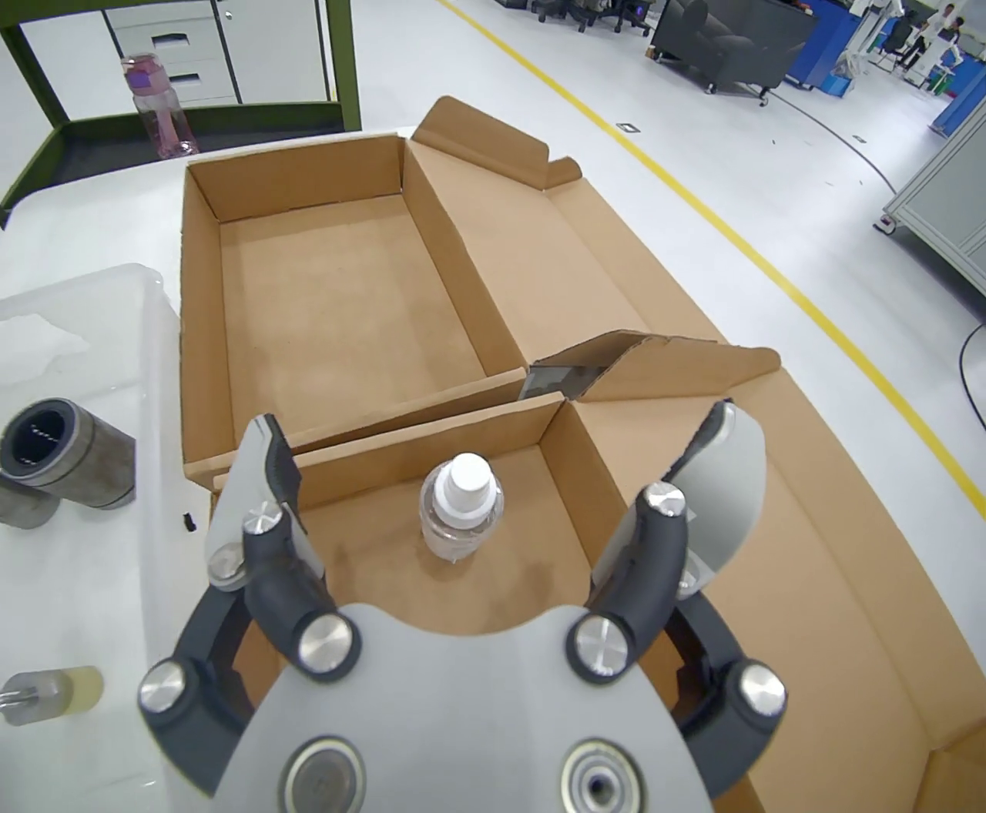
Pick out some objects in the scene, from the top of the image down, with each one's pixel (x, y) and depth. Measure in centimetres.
1. black sofa: [756, 42]; 235.0 cm
2. pink water bottle: [156, 102]; 60.7 cm
3. open cardboard box: [346, 289]; 35.6 cm
4. clear plastic bottle: [461, 503]; 14.4 cm
5. open cardboard box: [337, 559]; 24.1 cm

